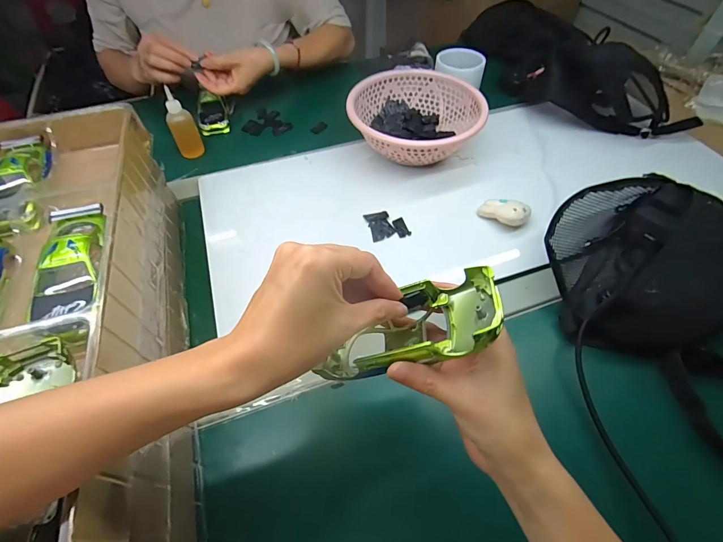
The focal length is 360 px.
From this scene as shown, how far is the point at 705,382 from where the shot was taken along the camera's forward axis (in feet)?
1.127

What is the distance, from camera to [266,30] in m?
0.694

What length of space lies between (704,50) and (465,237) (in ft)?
2.284

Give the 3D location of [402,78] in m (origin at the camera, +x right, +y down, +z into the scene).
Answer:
(0.070, -0.323, 0.607)

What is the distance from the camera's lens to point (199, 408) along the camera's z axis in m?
0.183

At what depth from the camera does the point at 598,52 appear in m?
0.559

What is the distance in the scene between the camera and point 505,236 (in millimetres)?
479

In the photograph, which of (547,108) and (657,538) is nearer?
(657,538)

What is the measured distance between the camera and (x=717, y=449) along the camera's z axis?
32.2cm

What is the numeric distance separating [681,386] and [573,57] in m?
0.507

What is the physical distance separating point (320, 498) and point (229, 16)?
79.8 centimetres

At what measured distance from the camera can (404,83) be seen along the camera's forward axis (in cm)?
61.0

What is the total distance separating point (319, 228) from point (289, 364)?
0.316 metres

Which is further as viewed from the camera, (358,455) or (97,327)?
(358,455)

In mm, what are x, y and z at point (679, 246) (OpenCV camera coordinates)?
(330, -25, 374)

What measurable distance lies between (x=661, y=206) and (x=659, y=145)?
8.28 inches

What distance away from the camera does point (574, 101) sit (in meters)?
0.612

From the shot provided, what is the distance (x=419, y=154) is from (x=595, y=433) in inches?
15.27

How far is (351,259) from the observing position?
8.15 inches

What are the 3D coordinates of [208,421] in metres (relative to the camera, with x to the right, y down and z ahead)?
(-0.146, 0.144, 0.344)

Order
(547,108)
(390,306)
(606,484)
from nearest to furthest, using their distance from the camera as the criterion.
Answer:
(390,306) → (606,484) → (547,108)

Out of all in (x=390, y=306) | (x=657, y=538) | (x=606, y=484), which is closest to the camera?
(x=390, y=306)
